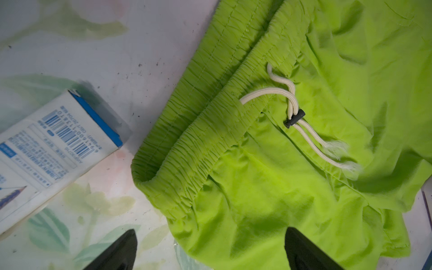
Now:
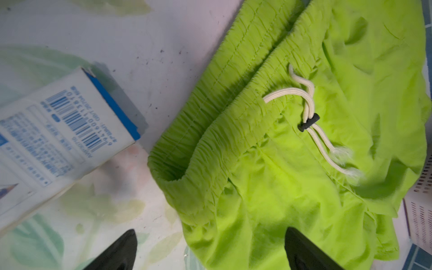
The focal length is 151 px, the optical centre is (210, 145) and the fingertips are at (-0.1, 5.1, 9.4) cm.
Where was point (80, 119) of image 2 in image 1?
[70, 132]
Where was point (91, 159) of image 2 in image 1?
[82, 164]
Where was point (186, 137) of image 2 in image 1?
[165, 141]
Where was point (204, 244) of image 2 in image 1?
[186, 235]
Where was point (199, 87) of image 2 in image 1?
[175, 95]
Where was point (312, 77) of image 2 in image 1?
[295, 74]
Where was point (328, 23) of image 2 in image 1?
[313, 16]
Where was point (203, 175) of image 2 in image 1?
[175, 175]
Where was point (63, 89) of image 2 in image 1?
[54, 109]
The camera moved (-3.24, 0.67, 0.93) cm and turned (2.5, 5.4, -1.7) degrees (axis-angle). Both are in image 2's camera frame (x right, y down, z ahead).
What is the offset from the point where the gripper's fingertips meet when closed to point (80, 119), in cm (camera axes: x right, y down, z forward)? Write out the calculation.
In image 1: (70, 132)
Lens distortion: small
Without the rotation = (70, 132) rotated by (-2.5, -5.4, 1.7) degrees = (42, 133)
Parallax in x = 42 - 80 = -38 px
Pixels from centre = 42 - 210 = -168 px
Depth = (focal length · move right - pixels from centre · move ahead) / parallax = (151 · (-3.24) - (-168) · 0.93) / (-38) = (-489.24 - (-156.24)) / (-38) = -333 / (-38) = 8.8 cm
Right of the camera = (x - centre x) · depth / focal length = (80 - 210) · 8.8 / 151 = -7.6 cm
Down from the camera = (y - centre y) · depth / focal length = (119 - 145) · 8.8 / 151 = -1.5 cm
Offset = (right, down, depth) - fingertips = (-7.6, -1.5, 8.8) - (-0.1, 5.1, 9.4) = (-7.5, -6.6, -0.6) cm
Would the fingertips close on that exact spot? no
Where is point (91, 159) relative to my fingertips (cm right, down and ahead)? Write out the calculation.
In image 1: (82, 164)
Lens distortion: small
Without the rotation = (82, 164) rotated by (-2.5, -5.4, 1.7) degrees = (54, 168)
Parallax in x = 54 - 91 = -37 px
Pixels from centre = 54 - 210 = -156 px
Depth = (focal length · move right - pixels from centre · move ahead) / parallax = (151 · (-3.24) - (-156) · 0.93) / (-37) = (-489.24 - (-145.08)) / (-37) = -344.16 / (-37) = 9.3 cm
Right of the camera ≈ -7.3 cm
Down from the camera ≈ 0.7 cm
Offset = (right, down, depth) - fingertips = (-7.3, 0.7, 9.3) - (-0.1, 5.1, 9.4) = (-7.2, -4.4, -0.1) cm
Would the fingertips close on that exact spot? no
